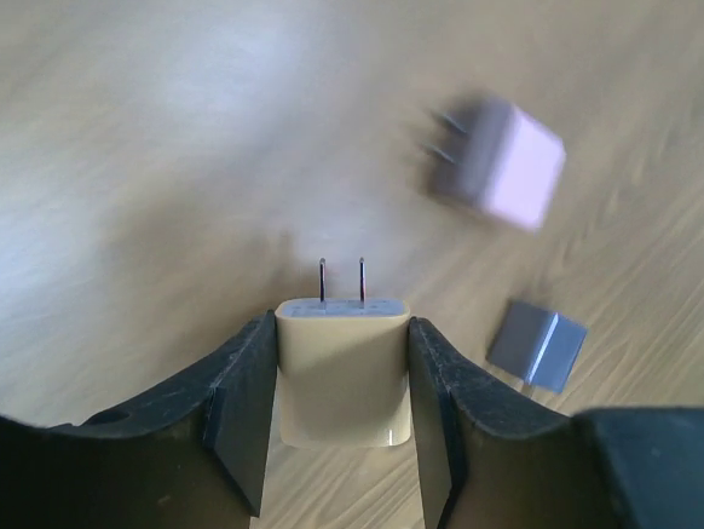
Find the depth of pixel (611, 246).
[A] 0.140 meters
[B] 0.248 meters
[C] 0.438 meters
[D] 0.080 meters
[B] 0.248 meters
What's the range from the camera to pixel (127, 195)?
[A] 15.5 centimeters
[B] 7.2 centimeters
[A] 15.5 centimeters
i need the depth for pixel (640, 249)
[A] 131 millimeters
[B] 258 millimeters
[B] 258 millimeters
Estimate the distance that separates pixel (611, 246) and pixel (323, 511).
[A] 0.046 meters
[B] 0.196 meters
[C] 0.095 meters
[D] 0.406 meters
[B] 0.196 meters
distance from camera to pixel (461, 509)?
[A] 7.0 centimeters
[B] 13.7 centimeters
[A] 7.0 centimeters
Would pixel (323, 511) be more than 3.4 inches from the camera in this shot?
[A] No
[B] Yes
[B] Yes
